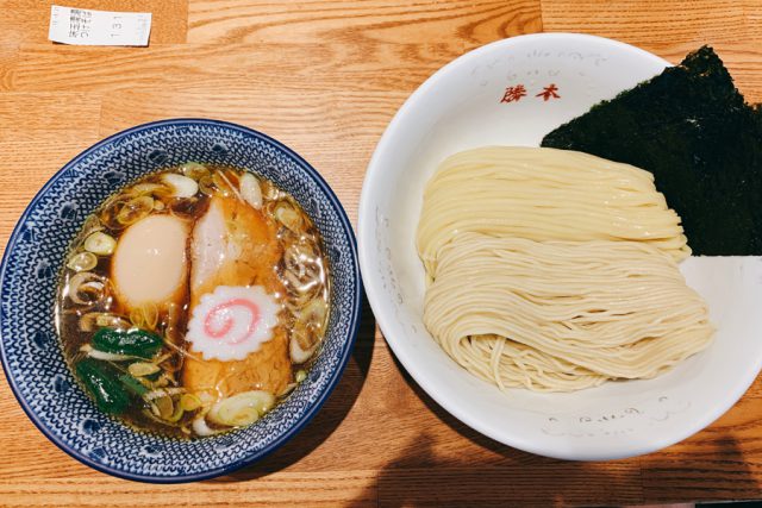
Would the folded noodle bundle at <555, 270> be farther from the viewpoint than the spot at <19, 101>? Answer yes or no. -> no
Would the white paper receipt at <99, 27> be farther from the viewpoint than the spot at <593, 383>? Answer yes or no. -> yes
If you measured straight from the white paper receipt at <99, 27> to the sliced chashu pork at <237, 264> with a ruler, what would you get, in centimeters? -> 17.3
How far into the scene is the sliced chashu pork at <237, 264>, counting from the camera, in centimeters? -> 34.5
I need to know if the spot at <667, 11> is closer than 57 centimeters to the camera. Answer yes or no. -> yes
